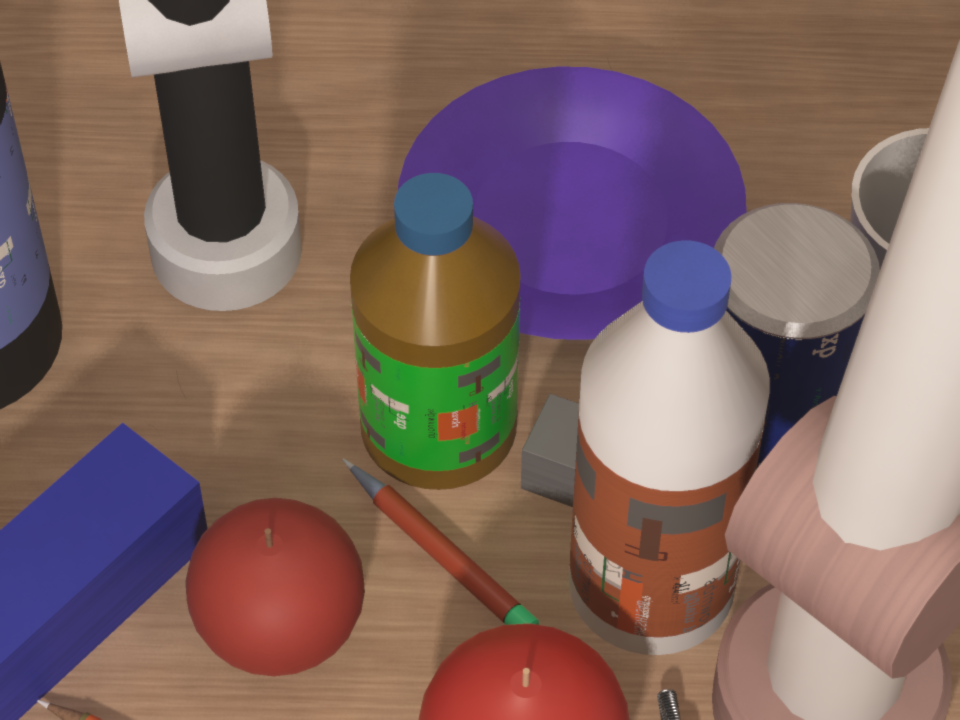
Measure the straight-line distance from the pen @ (x=443, y=550) to the bottle @ (x=665, y=457). Tell me briefly.

A straight line from the pen @ (x=443, y=550) to the bottle @ (x=665, y=457) would be 0.165 meters long.

Say the depth of the plate @ (x=583, y=184). Tell me briefly.

The range from the camera to the plate @ (x=583, y=184) is 1.123 meters.

camera to the pen @ (x=443, y=550) distance pls
Tell me briefly.

Along the camera's viewing axis, the pen @ (x=443, y=550) is 1.004 meters out.

Determine whether the surface at (x=802, y=545) is positioned at a distance of less than 2 meters from the camera.

Yes

Guess how far the bottle @ (x=665, y=457) is from the lens. Tell me briefly.

Measured from the camera, the bottle @ (x=665, y=457) is 0.867 meters away.

the depth at the surface at (x=433, y=689)? Tell me briefly.

The surface at (x=433, y=689) lies at roughly 0.916 meters from the camera.

what is distance of the surface at (x=664, y=490) to the camera
Tell me briefly.

Along the camera's viewing axis, the surface at (x=664, y=490) is 0.885 meters out.

